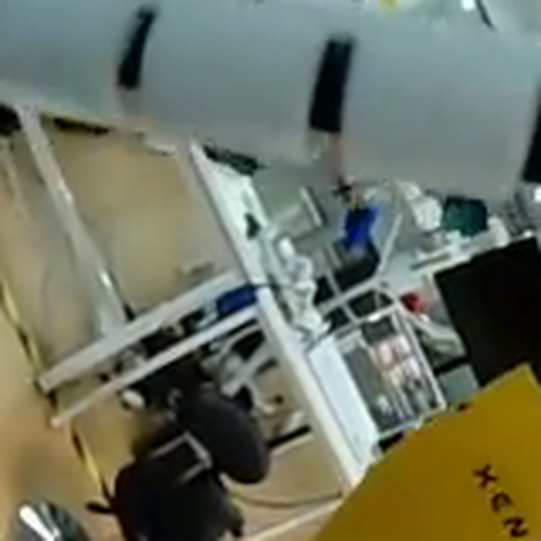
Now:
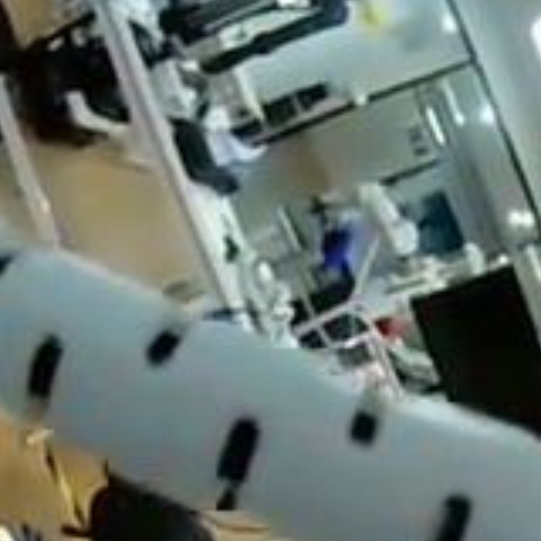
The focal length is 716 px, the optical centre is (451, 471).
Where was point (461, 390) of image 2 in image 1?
[486, 358]
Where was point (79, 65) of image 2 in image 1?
hidden
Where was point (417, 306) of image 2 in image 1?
[442, 280]
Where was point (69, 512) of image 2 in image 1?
[95, 490]
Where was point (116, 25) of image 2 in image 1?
hidden
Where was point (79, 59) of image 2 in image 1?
hidden
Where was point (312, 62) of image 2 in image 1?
hidden
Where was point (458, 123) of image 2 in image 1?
hidden
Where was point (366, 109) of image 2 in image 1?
hidden
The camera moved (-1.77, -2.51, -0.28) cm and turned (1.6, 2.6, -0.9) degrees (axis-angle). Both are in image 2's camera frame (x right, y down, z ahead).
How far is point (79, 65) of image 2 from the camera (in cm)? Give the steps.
Same point in image 1: hidden, so can't triangulate
Estimated depth ≈ 223.7 cm
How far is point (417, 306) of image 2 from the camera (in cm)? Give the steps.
Same point in image 1: (442, 280)
Lens distortion: small
Corrected for the turn = (442, 280) rotated by (-1.6, -2.6, 0.9) degrees = (412, 301)
Shift in x = 412 − 417 = -5 px, too small to triangulate
Estimated depth ≈ 221.0 cm
